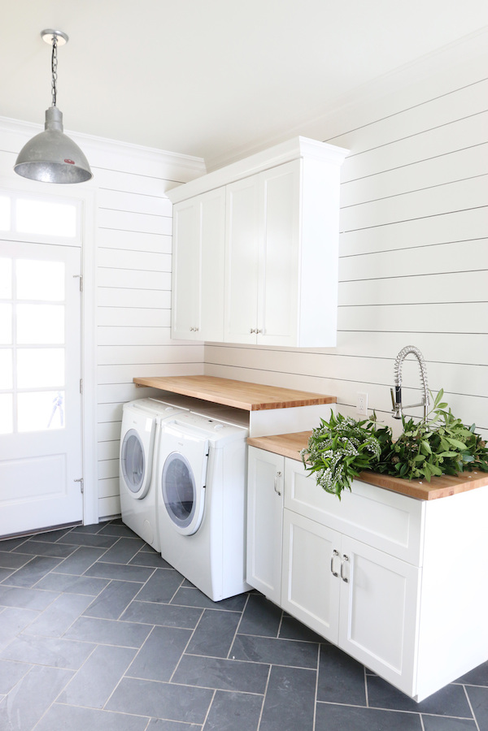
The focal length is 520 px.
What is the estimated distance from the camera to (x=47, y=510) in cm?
356

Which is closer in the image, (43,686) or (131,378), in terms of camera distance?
(43,686)

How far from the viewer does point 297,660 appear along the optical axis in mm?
2213

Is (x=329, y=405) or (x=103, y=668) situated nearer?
(x=103, y=668)

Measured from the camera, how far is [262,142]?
3418mm

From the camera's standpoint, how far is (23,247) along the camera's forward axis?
335 cm

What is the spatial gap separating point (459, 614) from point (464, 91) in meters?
2.17

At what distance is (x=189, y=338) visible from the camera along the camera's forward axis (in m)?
3.72

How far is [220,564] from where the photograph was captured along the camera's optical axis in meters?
2.66

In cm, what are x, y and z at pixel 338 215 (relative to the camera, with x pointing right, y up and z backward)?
(52, 83, -288)

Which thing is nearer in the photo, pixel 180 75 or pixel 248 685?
pixel 248 685

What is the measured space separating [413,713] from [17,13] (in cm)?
310

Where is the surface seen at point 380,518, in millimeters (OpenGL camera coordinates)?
(516, -581, -1974)

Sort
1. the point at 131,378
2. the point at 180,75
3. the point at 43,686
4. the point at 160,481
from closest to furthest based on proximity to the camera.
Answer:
the point at 43,686, the point at 180,75, the point at 160,481, the point at 131,378

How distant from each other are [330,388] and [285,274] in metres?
0.71

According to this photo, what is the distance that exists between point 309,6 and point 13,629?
295 cm

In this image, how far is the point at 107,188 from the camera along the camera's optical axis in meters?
3.61

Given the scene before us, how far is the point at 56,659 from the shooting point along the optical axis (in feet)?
7.25

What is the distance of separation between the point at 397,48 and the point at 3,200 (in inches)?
95.6

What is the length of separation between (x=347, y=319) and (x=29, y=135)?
2.33 meters

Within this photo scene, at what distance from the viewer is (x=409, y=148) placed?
251cm

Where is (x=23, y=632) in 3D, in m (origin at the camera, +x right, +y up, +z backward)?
(-1.01, -1.23, -2.39)

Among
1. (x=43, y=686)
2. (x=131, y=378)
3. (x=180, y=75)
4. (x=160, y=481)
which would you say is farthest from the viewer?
(x=131, y=378)
